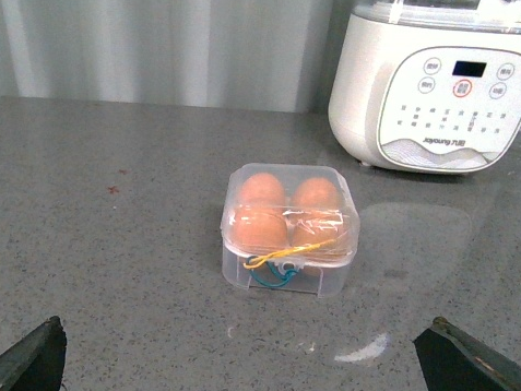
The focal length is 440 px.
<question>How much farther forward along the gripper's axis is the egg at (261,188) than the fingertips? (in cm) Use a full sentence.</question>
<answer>In the gripper's forward direction, the gap from the tips to the egg at (261,188) measures 25.1 cm.</answer>
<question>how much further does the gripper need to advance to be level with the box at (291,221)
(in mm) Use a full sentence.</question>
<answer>The fingertips would draw even with the box at (291,221) after a forward move of 199 mm.</answer>
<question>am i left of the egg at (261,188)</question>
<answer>yes</answer>
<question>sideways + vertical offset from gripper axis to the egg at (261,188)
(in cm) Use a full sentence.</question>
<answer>In the tool frame, pointing the fingers straight at the egg at (261,188) calls for a shift of 4.0 cm to the right and 7.0 cm down.</answer>
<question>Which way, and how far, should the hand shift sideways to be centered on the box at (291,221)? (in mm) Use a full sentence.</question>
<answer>The lateral move that lines the hand up with the box at (291,221) is 55 mm to the right.</answer>
